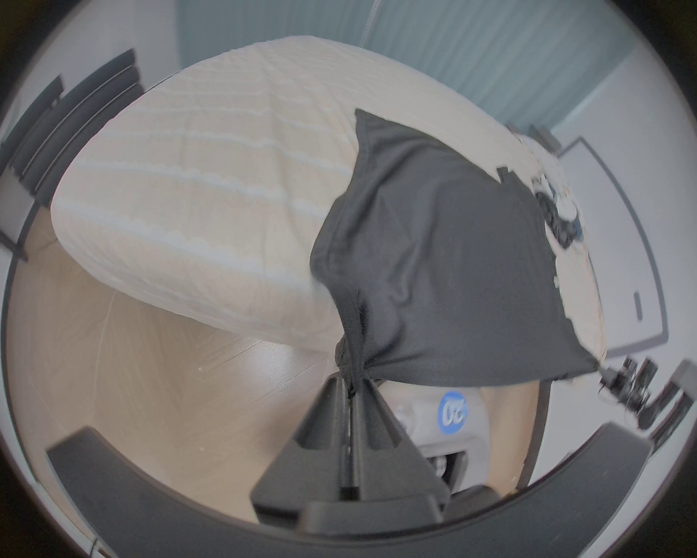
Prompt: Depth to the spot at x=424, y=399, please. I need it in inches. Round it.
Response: Roughly 12 inches.

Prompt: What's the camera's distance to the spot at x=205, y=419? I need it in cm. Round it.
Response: 38 centimeters, roughly.

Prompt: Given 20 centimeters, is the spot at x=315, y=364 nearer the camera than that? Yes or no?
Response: no

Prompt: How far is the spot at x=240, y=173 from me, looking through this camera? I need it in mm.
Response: It's 173 millimeters away.

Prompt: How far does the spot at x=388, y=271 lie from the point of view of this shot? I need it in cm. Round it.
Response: About 18 centimeters.

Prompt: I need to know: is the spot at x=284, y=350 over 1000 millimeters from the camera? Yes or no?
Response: no

